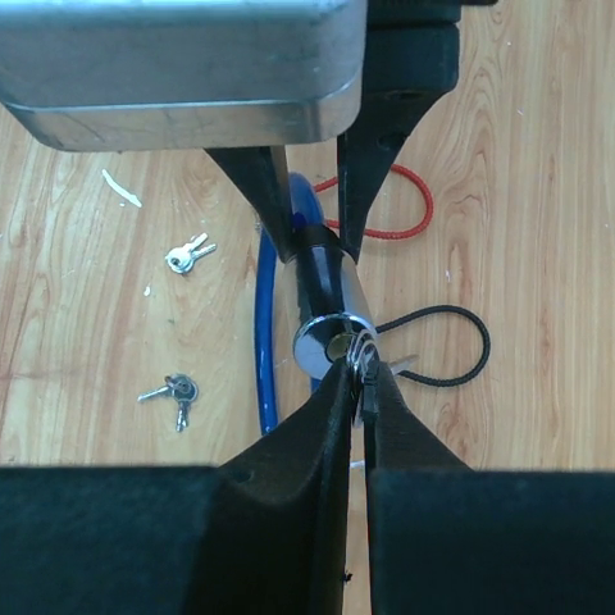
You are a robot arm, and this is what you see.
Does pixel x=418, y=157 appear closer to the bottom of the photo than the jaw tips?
No
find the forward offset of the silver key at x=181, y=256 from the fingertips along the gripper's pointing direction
0.185 metres
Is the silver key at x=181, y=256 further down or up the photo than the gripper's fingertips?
Up
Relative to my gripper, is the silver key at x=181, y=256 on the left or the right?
Left
